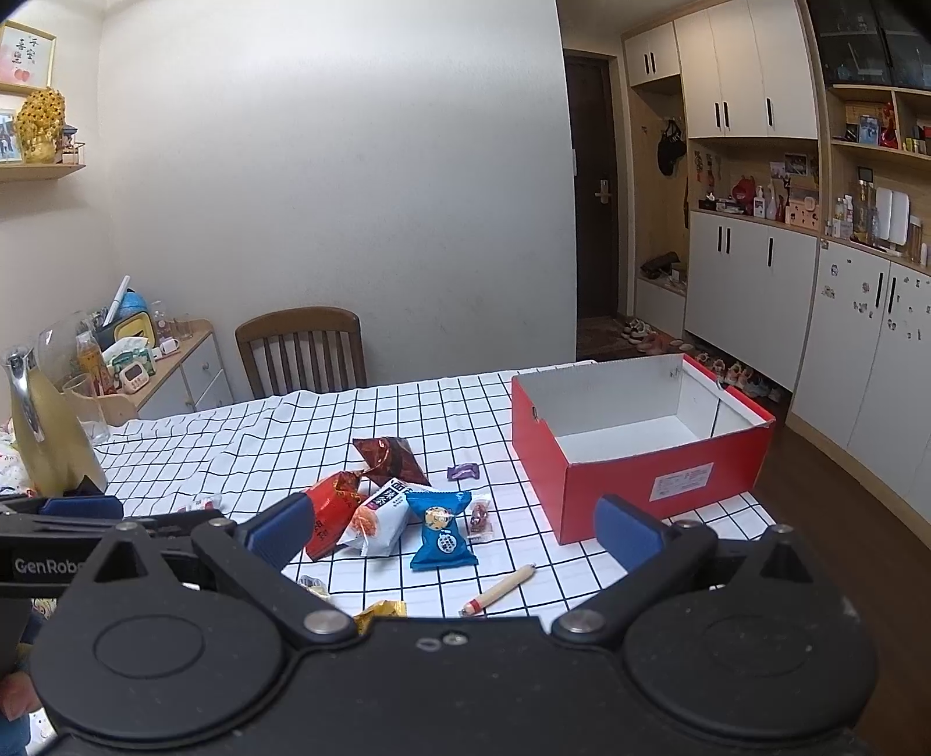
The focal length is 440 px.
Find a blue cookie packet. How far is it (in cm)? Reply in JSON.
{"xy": [444, 547], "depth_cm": 40.0}
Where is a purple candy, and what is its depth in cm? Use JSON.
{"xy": [464, 471], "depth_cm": 53.7}
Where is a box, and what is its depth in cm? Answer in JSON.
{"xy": [647, 431], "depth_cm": 57.7}
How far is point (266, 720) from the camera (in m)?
0.035
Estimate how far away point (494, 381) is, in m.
0.761
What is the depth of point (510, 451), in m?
0.572
